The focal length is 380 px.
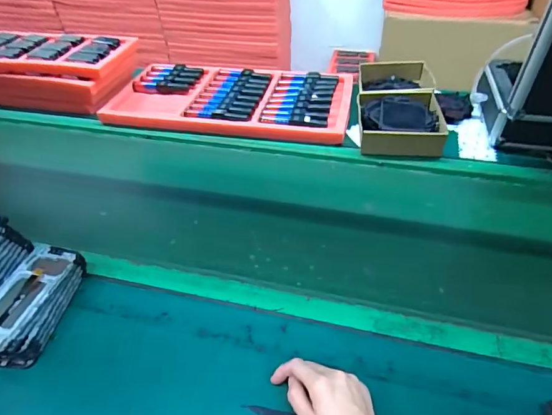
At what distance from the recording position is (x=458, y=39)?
1.424 meters

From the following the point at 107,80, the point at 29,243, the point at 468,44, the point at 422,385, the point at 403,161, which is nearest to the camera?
the point at 422,385

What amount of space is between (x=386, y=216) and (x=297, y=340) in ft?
0.977

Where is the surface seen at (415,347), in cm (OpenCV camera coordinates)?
(17.1, 17.2, 46.5)

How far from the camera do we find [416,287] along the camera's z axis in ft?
1.791

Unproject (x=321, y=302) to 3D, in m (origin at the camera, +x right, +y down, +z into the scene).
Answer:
(0.061, 0.130, 0.518)

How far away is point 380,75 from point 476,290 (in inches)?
25.30

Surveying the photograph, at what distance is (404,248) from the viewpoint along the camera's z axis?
60.0 cm

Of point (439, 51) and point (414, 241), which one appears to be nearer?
point (414, 241)

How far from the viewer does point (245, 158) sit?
2.634ft

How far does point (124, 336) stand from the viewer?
481mm

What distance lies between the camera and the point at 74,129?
0.894 meters

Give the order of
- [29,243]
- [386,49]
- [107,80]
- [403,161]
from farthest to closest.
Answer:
1. [386,49]
2. [107,80]
3. [403,161]
4. [29,243]

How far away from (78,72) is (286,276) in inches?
29.25

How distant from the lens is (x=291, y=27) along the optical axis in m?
1.903

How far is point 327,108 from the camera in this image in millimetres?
870

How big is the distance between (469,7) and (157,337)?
1.596 meters

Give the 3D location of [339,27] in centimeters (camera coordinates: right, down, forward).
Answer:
(31.3, -88.3, 190.5)

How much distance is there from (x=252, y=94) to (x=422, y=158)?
41.9 centimetres

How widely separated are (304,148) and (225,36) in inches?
48.75

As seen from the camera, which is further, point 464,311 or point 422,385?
point 464,311

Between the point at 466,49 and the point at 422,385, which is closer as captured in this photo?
the point at 422,385

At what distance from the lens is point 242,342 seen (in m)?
0.469
